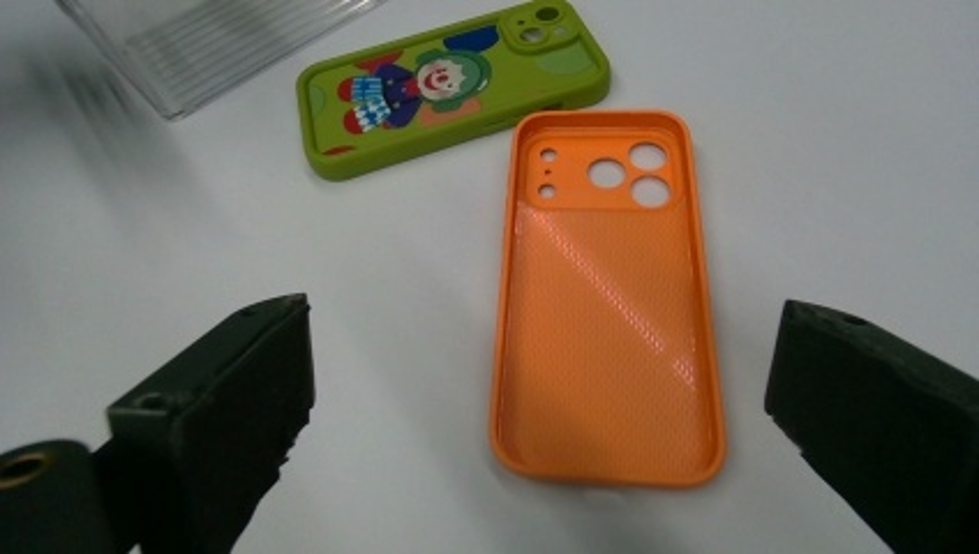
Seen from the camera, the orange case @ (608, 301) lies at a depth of 19.2 cm.
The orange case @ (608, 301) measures 7.7 cm across.
